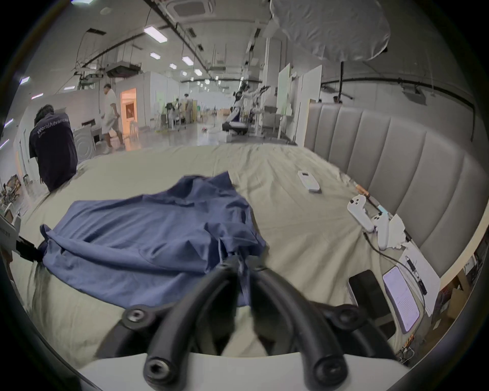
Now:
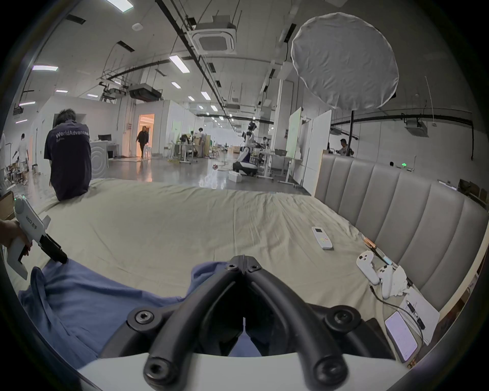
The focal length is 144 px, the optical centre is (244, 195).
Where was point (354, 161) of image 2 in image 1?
[342, 108]
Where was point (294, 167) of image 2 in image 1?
[285, 124]
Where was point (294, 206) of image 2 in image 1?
[281, 154]
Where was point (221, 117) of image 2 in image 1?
[207, 81]
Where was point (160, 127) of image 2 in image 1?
[143, 100]
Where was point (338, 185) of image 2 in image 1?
[327, 132]
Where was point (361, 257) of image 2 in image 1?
[352, 202]
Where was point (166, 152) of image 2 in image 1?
[153, 123]
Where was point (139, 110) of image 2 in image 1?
[120, 87]
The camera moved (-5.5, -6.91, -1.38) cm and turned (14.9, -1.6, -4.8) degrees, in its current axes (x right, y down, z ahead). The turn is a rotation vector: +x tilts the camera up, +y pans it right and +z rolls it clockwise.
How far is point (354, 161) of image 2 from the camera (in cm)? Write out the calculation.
Same point in image 1: (342, 108)
Lens distortion: too large to triangulate
Depth ~ 62.9 cm
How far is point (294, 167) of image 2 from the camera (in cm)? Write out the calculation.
Same point in image 1: (285, 124)
Lens distortion: too large to triangulate
Depth ~ 433.1 cm
